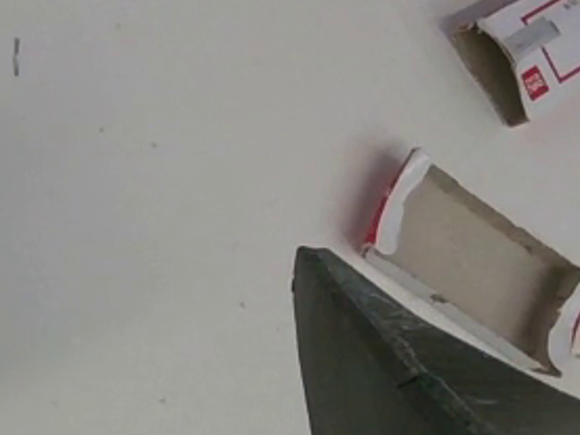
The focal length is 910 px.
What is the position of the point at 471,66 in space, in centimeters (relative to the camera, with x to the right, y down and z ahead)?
(6.2, -5.4, 33.1)

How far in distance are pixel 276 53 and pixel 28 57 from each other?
0.271 ft

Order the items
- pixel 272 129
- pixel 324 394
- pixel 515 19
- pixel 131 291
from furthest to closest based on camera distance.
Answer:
1. pixel 515 19
2. pixel 272 129
3. pixel 131 291
4. pixel 324 394

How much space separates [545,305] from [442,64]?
8.8cm

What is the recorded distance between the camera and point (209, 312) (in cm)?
26.9

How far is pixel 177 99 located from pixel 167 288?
0.060 meters

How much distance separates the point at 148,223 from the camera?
0.881ft

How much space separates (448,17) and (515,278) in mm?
95

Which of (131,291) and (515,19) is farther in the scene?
(515,19)

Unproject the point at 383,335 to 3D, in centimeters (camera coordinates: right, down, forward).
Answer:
(1.0, 1.3, 10.7)

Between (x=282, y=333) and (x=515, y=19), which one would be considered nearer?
(x=282, y=333)

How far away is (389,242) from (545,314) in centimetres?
5.9

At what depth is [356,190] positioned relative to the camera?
301 millimetres

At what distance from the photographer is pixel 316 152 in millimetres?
298

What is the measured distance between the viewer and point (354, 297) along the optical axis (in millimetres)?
122

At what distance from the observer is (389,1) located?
1.067 ft

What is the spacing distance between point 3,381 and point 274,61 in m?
0.134

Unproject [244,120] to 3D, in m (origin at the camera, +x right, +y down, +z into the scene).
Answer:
(-0.015, -0.031, 0.290)

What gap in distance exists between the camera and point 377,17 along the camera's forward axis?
0.321 m

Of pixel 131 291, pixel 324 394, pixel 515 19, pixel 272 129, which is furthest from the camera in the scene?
pixel 515 19

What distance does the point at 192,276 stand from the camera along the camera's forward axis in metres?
0.270

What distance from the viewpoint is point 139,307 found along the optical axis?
0.857 feet
